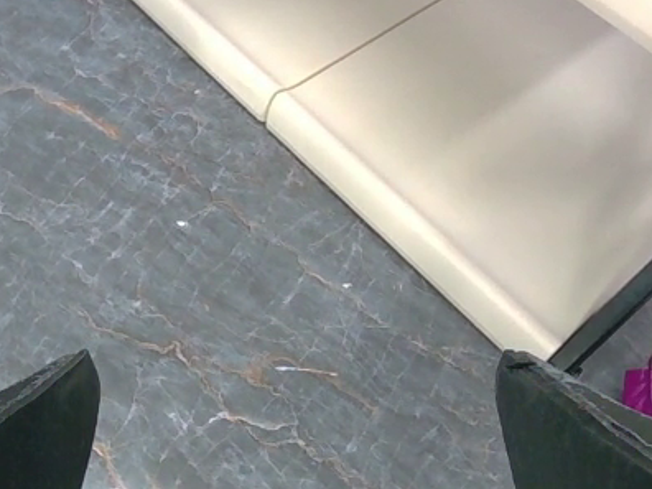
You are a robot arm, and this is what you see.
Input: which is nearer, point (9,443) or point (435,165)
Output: point (9,443)
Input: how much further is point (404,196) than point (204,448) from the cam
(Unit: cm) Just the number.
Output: 6.6
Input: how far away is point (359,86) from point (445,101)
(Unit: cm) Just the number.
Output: 5.6
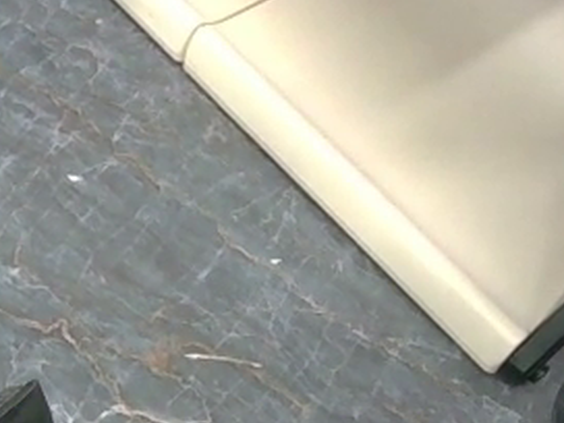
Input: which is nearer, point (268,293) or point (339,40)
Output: point (268,293)
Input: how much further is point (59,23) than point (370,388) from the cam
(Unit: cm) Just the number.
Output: 9.6
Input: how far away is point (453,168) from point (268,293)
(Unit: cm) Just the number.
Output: 11.4
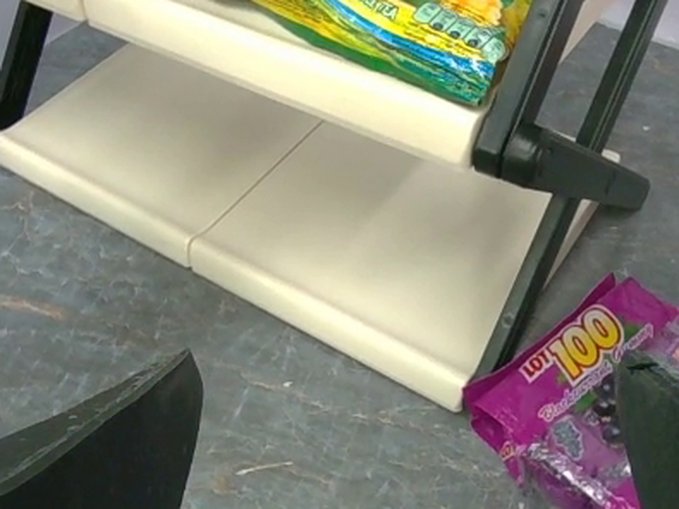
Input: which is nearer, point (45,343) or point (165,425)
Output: point (165,425)
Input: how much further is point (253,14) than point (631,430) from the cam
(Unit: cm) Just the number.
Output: 22.7
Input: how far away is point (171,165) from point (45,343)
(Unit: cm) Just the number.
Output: 16.6
